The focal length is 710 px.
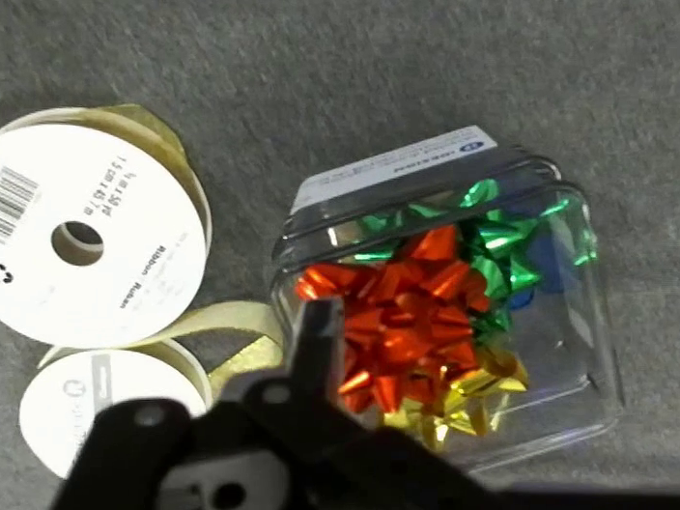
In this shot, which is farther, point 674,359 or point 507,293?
point 674,359

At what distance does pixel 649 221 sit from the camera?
328 millimetres

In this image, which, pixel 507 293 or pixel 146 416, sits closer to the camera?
pixel 146 416

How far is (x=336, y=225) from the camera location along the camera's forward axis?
24.2cm

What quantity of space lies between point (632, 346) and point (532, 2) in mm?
187

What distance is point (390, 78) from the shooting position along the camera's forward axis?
0.29 m

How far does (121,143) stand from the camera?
0.913ft

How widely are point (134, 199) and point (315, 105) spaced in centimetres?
8.2

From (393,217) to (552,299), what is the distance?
2.82 inches

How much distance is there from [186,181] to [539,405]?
0.17m

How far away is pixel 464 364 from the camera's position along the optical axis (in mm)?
239

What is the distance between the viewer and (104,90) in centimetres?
29.1

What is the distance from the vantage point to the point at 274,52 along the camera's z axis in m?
0.29

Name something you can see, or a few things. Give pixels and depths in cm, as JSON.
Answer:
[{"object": "green bow", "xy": [508, 240], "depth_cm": 24.0}, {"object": "red bow", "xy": [407, 331], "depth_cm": 22.8}, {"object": "gold bow", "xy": [479, 394], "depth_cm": 25.1}]

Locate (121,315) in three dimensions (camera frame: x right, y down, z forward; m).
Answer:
(-0.093, 0.026, 0.316)

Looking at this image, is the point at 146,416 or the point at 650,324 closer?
the point at 146,416

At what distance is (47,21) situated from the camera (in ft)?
0.92

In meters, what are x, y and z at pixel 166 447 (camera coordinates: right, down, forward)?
(-0.024, 0.027, 0.102)
